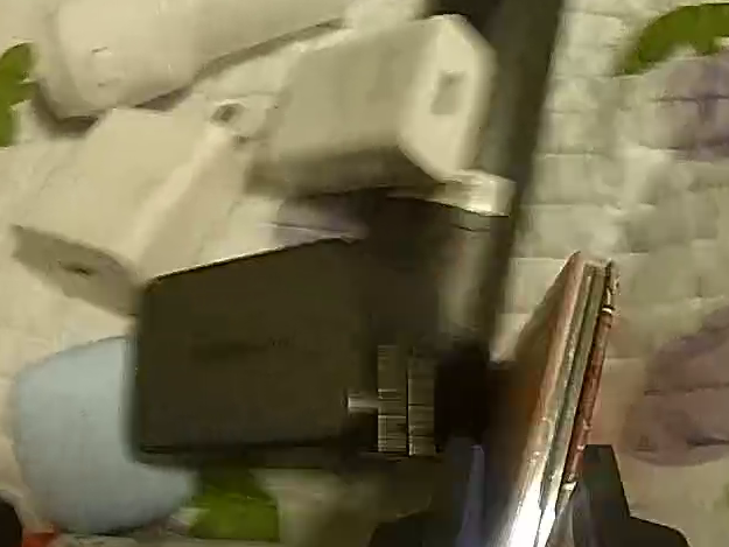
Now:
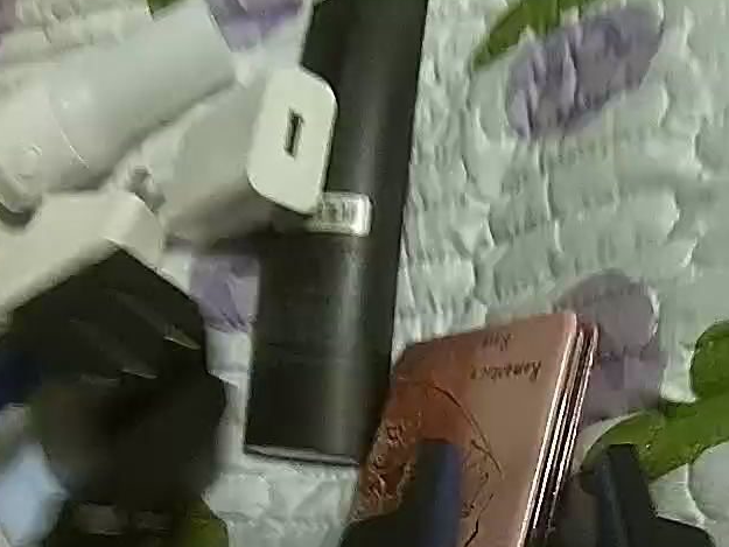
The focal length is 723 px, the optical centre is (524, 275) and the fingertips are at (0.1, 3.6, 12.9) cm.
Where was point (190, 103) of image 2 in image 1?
[289, 37]
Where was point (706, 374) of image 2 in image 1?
out of view
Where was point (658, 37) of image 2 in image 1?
out of view
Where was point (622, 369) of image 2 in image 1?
out of view
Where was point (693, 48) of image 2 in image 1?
out of view
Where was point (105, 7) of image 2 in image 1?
out of view
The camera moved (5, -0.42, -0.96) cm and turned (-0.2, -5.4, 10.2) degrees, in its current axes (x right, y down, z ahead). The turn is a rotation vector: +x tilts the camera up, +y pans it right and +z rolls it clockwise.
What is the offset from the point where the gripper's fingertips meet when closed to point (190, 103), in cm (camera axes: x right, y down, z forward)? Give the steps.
In image 1: (289, 37)
Lens distortion: too large to triangulate
Depth ≈ 22.6 cm
Right of the camera ≈ -11.6 cm
Down from the camera ≈ -6.0 cm
Offset = (right, down, depth) - fingertips = (-11.6, -6.0, 22.6) - (0.1, 3.6, 12.9) = (-11.7, -9.6, 9.7) cm
Would closing now pinch that exact spot? no
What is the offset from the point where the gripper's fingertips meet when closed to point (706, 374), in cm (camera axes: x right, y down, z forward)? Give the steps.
In image 1: out of view, so can't triangulate
Depth ≈ 12.8 cm
Right of the camera = (x - centre x) * depth / focal length = (706 - 524) * 12.8 / 723 = 3.2 cm
Down from the camera = (y - centre y) * depth / focal length = (374 - 275) * 12.8 / 723 = 1.8 cm
Offset = (right, down, depth) - fingertips = (3.2, 1.8, 12.8) - (0.1, 3.6, 12.9) = (3.1, -1.8, -0.1) cm
Would closing now pinch that exact spot? no
